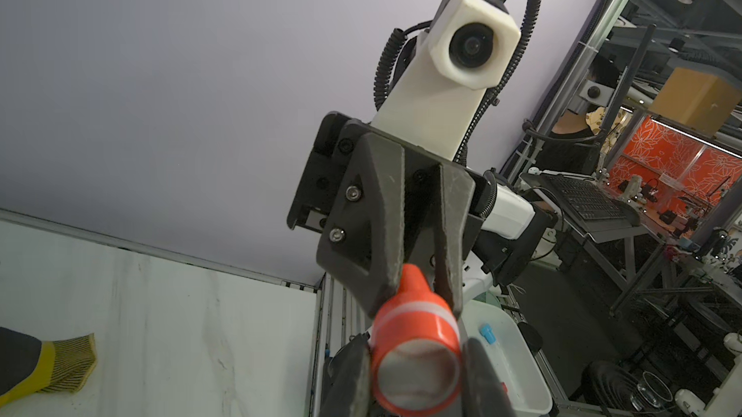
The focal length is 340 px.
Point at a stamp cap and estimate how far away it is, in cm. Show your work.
Pixel: (417, 339)
Endpoints: (370, 341), (459, 339)
Apparent size = sqrt((459 - 370)^2 + (341 - 339)^2) = 89 px
Actual size ≈ 2.3 cm
Depth = focal length * actual size / apparent size = 340 * 2.3 / 89 = 8.8 cm
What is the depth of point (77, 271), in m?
0.54
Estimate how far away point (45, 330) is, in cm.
45.5
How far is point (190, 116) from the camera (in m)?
0.60
